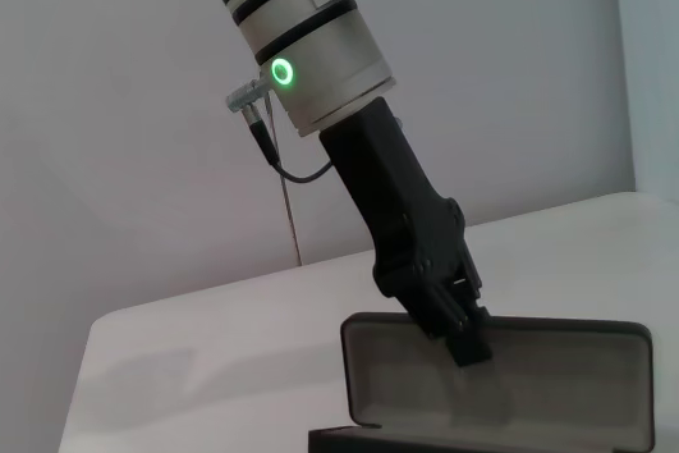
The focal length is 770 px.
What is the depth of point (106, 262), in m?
0.80
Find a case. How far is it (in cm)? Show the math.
Pixel: (553, 417)
Edge pixels: (347, 387), (652, 415)
Apparent size = √((652 - 347)² + (415 - 387)²) = 306 px
True size ≈ 16.7 cm
Depth = focal length · true size / apparent size = 770 · 16.7 / 306 = 42.0 cm
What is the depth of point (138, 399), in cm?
58.2
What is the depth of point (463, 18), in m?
0.76
